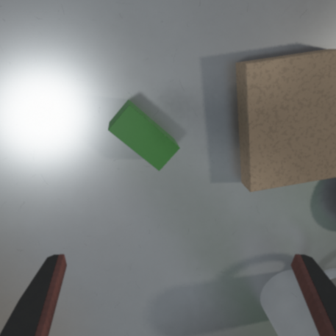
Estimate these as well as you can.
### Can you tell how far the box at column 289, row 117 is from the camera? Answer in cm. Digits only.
29.1

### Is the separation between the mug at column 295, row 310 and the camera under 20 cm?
no

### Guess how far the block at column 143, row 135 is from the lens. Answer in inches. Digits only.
10.6

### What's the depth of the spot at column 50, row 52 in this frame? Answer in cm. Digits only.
26.9

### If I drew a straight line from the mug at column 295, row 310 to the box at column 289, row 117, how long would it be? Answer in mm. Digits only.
195

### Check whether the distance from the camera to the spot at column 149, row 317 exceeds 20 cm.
yes

